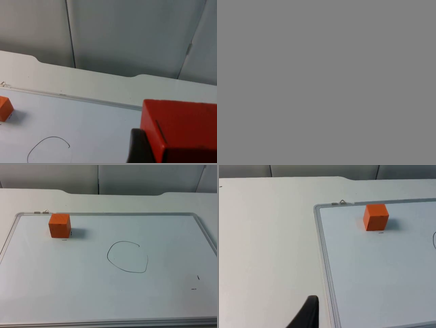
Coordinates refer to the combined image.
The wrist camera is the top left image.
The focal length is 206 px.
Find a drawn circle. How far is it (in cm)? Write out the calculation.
Location: (47, 147)
Opposite edges: (32, 149), (70, 149)
Apparent size = 70 - 32 = 38 px
True size ≈ 9.7 cm
Distance = focal length × true size / apparent size = 206 × 9.7 / 38 = 52.6 cm
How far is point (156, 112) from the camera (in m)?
0.108
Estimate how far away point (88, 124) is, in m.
0.583
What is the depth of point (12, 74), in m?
0.730
